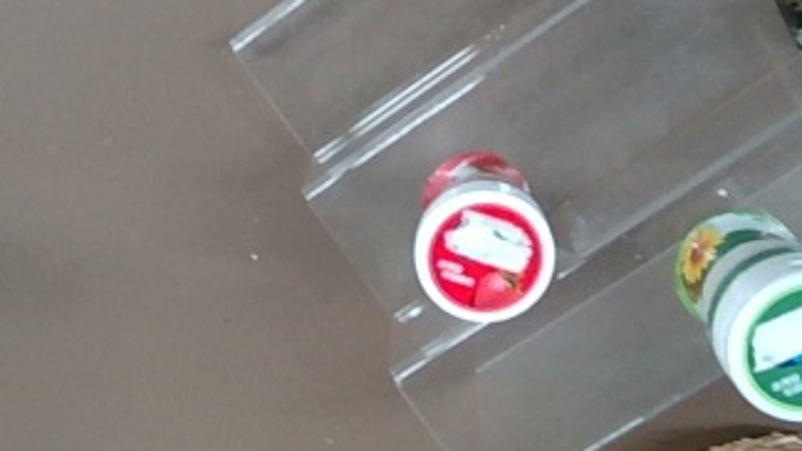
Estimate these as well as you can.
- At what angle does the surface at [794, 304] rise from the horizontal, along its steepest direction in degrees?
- 9 degrees.
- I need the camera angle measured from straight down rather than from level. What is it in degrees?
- 16 degrees.
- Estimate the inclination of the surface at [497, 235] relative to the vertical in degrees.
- 87 degrees.
